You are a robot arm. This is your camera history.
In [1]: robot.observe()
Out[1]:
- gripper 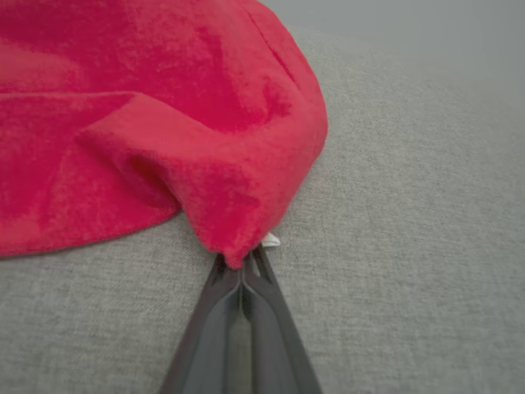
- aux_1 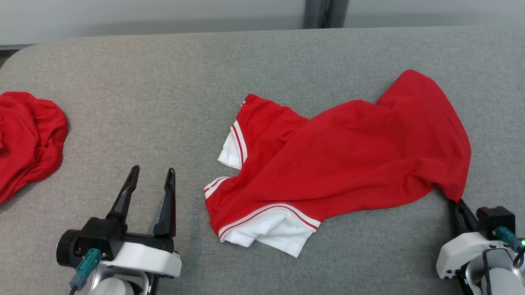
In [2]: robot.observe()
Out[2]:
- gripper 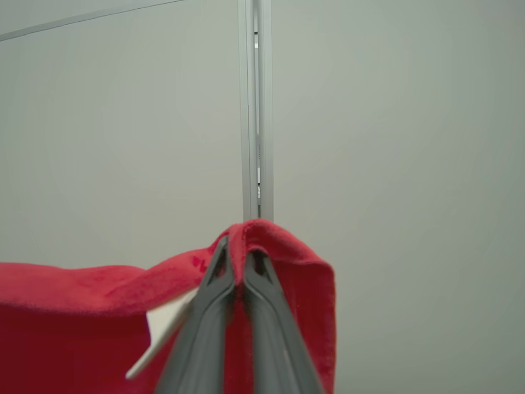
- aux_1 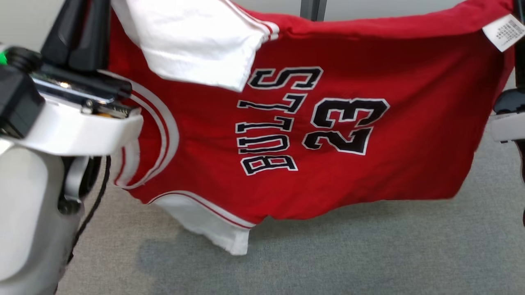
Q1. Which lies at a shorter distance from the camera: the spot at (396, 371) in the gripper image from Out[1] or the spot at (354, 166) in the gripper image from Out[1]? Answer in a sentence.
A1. In the depth comparison of the spot at (396, 371) in the gripper image from Out[1] and the spot at (354, 166) in the gripper image from Out[1], the closer one is the spot at (396, 371) in the gripper image from Out[1].

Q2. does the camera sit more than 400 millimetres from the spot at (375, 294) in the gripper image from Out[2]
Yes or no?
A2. Yes.

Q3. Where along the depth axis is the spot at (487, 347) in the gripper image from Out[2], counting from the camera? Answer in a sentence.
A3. Along the camera's viewing axis, the spot at (487, 347) in the gripper image from Out[2] is 577 millimetres out.

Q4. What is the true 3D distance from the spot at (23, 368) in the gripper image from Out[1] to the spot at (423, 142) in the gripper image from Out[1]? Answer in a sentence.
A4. The actual distance between the spot at (23, 368) in the gripper image from Out[1] and the spot at (423, 142) in the gripper image from Out[1] is close to 218 millimetres.

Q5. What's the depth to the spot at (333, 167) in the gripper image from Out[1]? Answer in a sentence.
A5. The spot at (333, 167) in the gripper image from Out[1] is at a depth of 141 millimetres.

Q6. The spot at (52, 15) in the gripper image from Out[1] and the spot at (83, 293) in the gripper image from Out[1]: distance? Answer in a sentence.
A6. distance from the spot at (52, 15) in the gripper image from Out[1] to the spot at (83, 293) in the gripper image from Out[1] is roughly 136 millimetres

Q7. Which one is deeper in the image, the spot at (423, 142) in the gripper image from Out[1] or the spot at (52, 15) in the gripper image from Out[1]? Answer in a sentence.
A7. Of the spot at (52, 15) in the gripper image from Out[1] and the spot at (423, 142) in the gripper image from Out[1], the more distant from the viewpoint is the spot at (423, 142) in the gripper image from Out[1].

